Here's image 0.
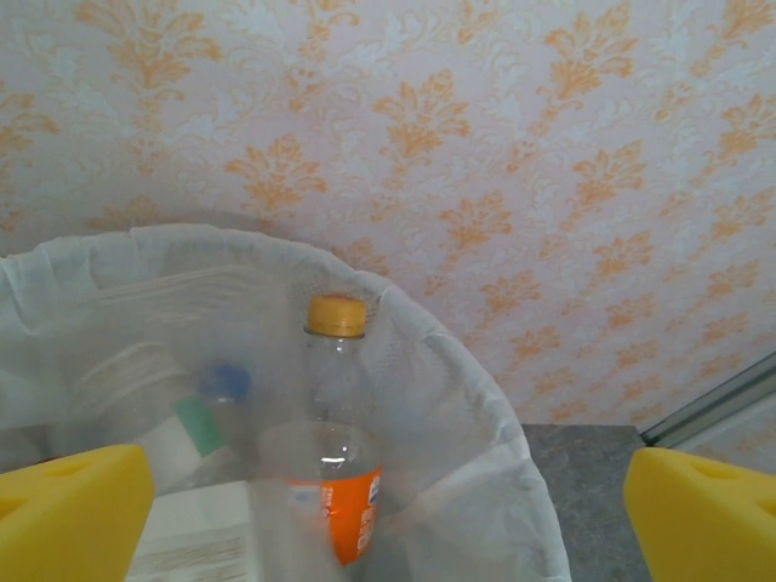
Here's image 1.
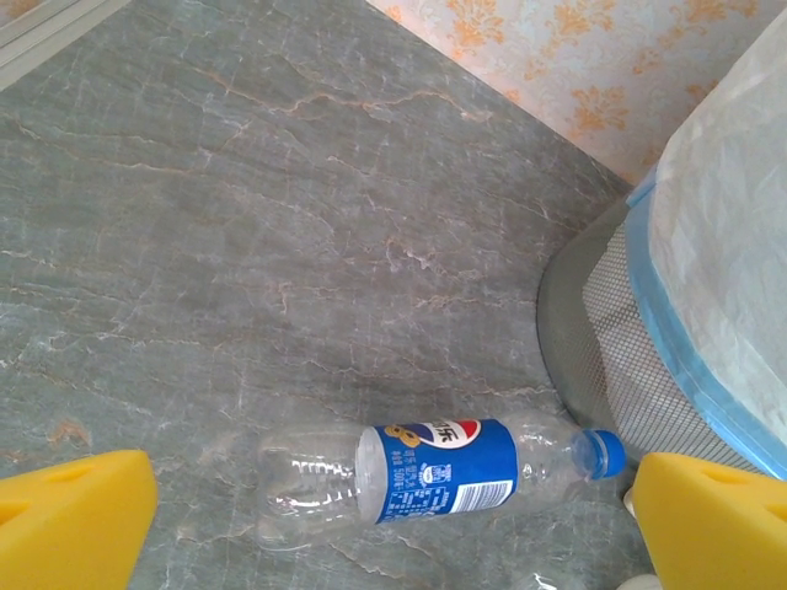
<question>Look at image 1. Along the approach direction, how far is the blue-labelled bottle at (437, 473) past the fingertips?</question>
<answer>114 mm</answer>
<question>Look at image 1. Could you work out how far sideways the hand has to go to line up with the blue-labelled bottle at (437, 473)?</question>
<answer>Right by 23 mm</answer>
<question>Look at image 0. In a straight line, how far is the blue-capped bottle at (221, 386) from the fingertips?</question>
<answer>233 mm</answer>
